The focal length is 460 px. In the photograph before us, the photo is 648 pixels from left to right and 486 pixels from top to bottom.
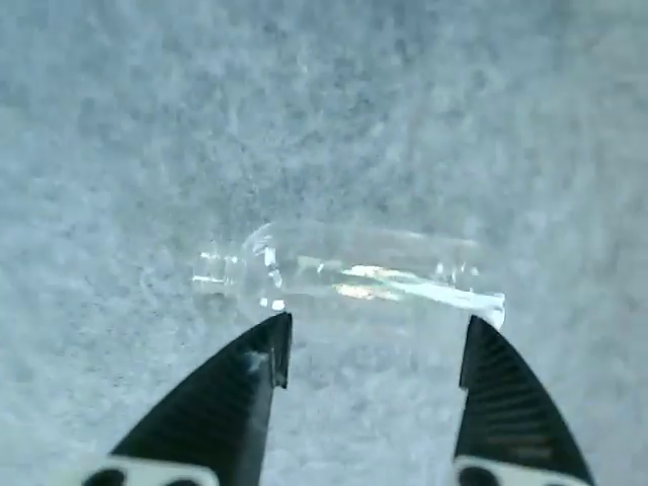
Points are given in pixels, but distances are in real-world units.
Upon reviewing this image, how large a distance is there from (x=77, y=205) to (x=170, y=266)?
0.132 feet

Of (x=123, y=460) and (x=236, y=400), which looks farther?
(x=236, y=400)

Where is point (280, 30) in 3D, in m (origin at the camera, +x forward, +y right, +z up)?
(0.149, -0.018, 0.069)

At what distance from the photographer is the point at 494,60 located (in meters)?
0.164

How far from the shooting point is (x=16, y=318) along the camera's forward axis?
0.185m

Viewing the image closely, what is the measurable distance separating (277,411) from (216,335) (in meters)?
0.057

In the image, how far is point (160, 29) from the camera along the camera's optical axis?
0.474 ft

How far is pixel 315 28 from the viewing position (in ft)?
0.493

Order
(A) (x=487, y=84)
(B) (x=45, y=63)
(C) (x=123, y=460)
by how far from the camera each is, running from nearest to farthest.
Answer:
(C) (x=123, y=460)
(B) (x=45, y=63)
(A) (x=487, y=84)

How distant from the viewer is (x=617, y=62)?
172 millimetres

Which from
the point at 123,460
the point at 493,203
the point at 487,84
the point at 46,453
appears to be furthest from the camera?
the point at 46,453

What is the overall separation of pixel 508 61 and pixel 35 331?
21.4 centimetres

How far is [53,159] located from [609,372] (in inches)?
11.19

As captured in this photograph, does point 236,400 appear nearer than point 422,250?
Yes

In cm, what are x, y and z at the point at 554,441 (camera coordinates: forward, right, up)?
(8.2, 3.9, -3.5)

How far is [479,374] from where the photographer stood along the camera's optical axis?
4.04 inches

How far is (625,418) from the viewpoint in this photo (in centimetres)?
27.6

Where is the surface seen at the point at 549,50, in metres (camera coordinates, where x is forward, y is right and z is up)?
(0.166, 0.077, 0.070)

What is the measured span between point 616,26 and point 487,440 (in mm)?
160

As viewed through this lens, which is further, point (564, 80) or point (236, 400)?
point (564, 80)

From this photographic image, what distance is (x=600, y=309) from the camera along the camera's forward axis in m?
0.229

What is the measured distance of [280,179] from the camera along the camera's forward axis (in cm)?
17.3

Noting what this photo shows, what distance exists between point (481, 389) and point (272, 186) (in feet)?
0.354
